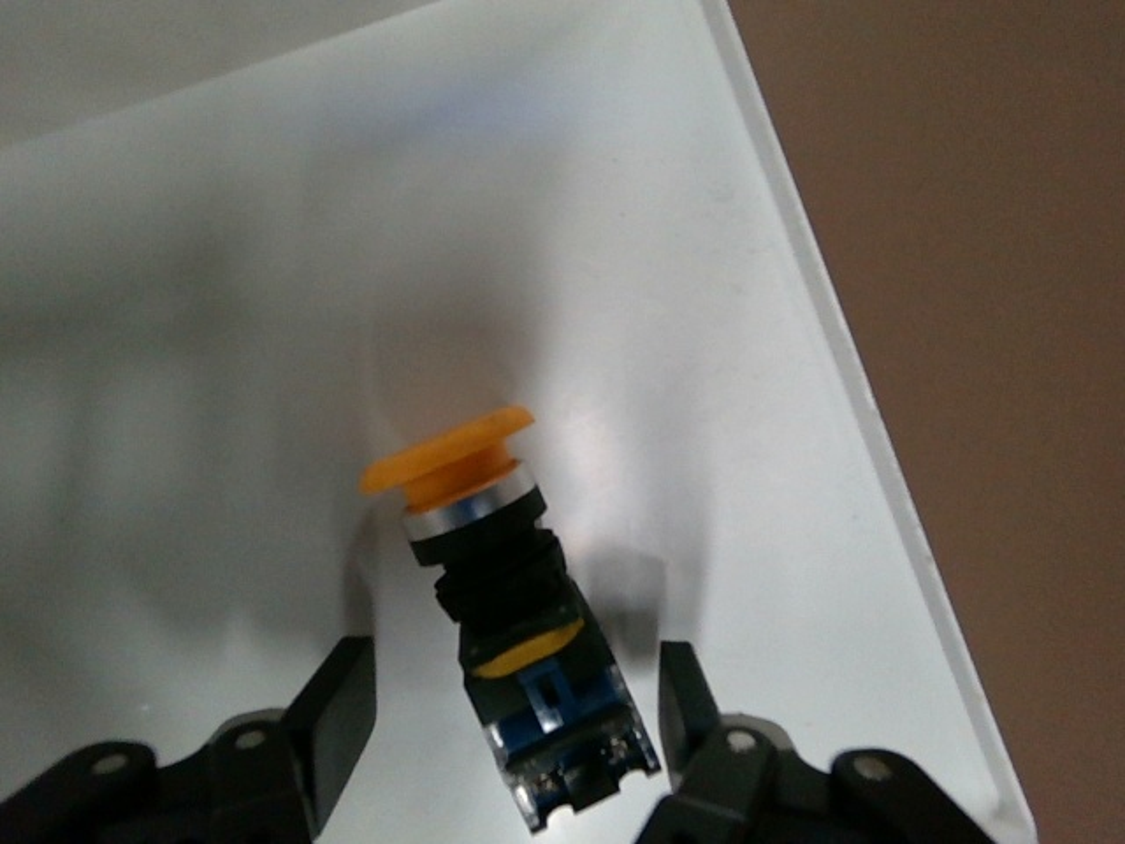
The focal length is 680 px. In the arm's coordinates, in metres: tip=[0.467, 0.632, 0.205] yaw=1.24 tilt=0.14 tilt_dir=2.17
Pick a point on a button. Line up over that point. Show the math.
Button: at (501, 589)
Where the gripper would land: (522, 672)
Offset right in the picture ≈ -0.004 m
Offset up in the picture ≈ 0.027 m
Picture right, in the arm's axes = (cos(yaw), sin(yaw)) = (cos(1.24), sin(1.24)) = (0.325, 0.946)
Picture up, in the arm's axes = (-sin(yaw), cos(yaw)) = (-0.946, 0.325)
Move = offset right · picture right + offset up · picture up = -0.004 · (0.325, 0.946) + 0.027 · (-0.946, 0.325) = (-0.027, 0.005) m
New position = tip + move = (0.467, 0.632) + (-0.027, 0.005) = (0.440, 0.637) m
Distance to move = √((-0.027)² + 0.005²) = 0.027 m
Lined up before moving (within 0.02 m)? 0.027 ≥ 0.02, so no
